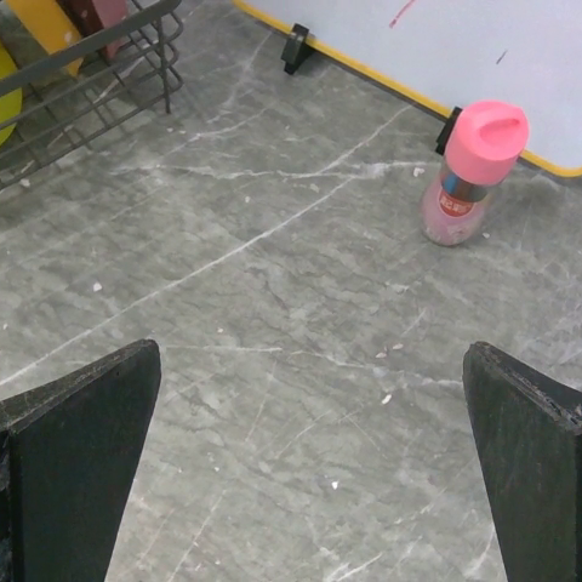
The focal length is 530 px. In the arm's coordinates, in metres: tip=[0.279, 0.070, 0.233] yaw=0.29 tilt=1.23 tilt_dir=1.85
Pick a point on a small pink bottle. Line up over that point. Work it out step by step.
Small pink bottle: pixel (471, 171)
Going straight down, the gripper lands at: (309, 433)
Offset right in the image ≈ 0.094 m
Offset up in the image ≈ 0.142 m
Image right, in the arm's axes = (cos(yaw), sin(yaw)) = (cos(0.29), sin(0.29)) = (0.958, 0.286)
Image up, in the arm's axes = (-sin(yaw), cos(yaw)) = (-0.286, 0.958)
Move = offset right · image right + offset up · image up = 0.094 · (0.958, 0.286) + 0.142 · (-0.286, 0.958) = (0.049, 0.163) m
Target = tip + move = (0.279, 0.070) + (0.049, 0.163) = (0.328, 0.233) m
Length of the move = √(0.049² + 0.163²) = 0.170 m
Lined up to begin with (within 0.02 m)? 0.170 ≥ 0.02, so no
